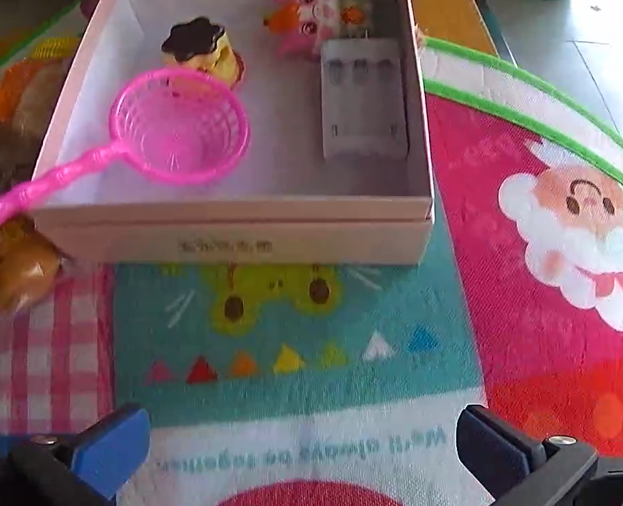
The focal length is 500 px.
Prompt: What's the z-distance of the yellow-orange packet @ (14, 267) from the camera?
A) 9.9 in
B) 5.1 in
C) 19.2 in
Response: A) 9.9 in

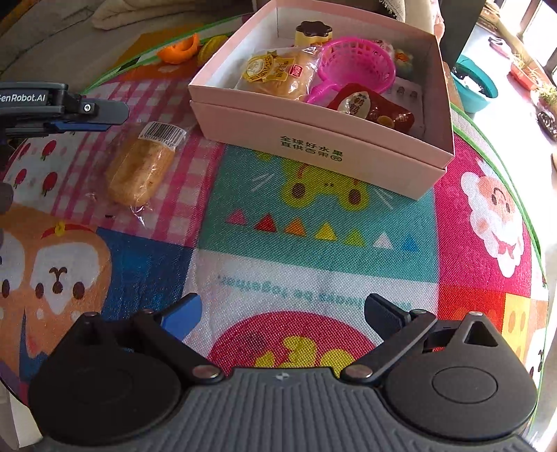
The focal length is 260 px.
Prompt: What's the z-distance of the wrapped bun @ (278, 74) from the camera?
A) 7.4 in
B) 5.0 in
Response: A) 7.4 in

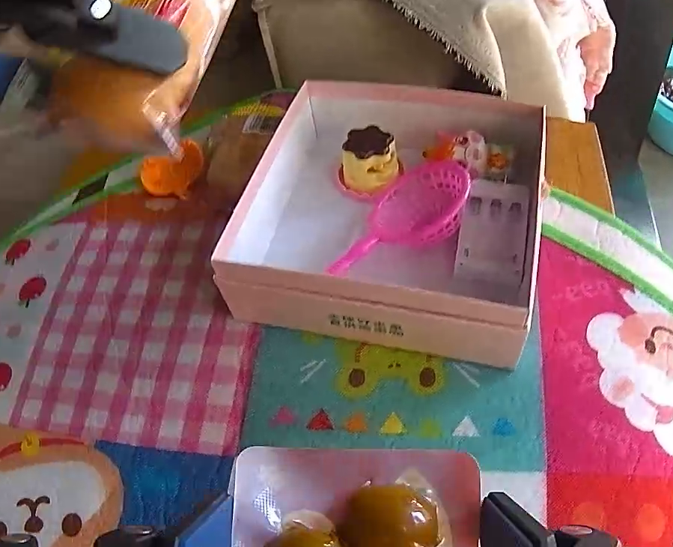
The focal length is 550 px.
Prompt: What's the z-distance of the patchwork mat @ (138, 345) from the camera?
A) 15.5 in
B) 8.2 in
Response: A) 15.5 in

